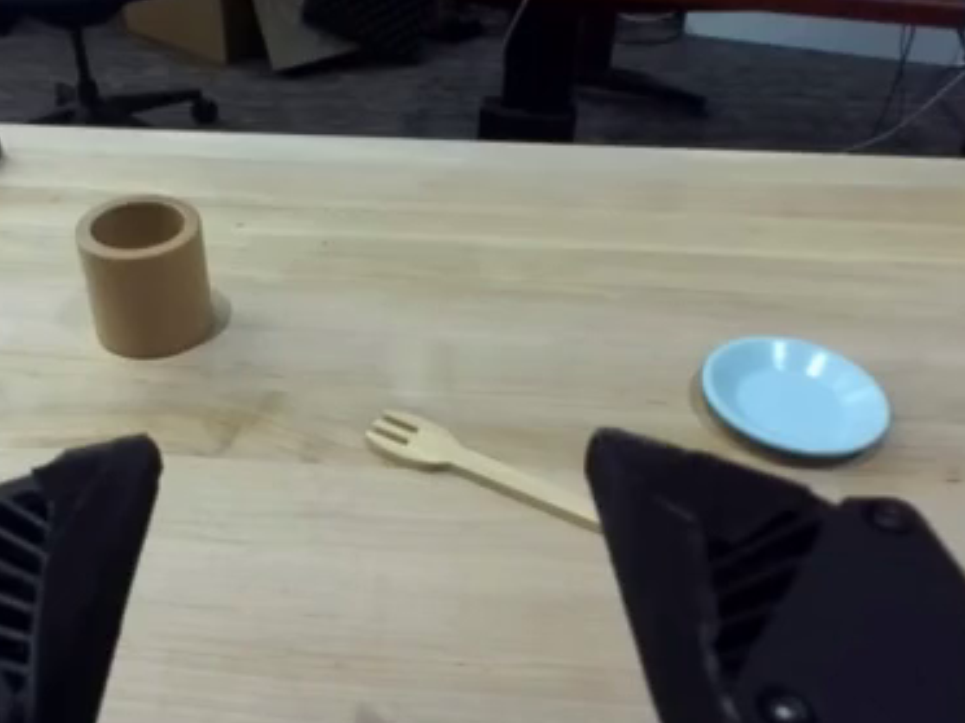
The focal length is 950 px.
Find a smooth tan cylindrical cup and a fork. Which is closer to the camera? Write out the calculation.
Smooth tan cylindrical cup: pixel (138, 229), depth ≈ 46.5 cm
Fork: pixel (411, 439), depth ≈ 41.0 cm
Compare the depths: 41.0 < 46.5
Answer: fork
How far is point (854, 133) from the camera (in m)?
2.46
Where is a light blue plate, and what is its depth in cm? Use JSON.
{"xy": [789, 395], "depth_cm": 43.7}
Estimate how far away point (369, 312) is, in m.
0.49
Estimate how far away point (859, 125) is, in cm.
248.9
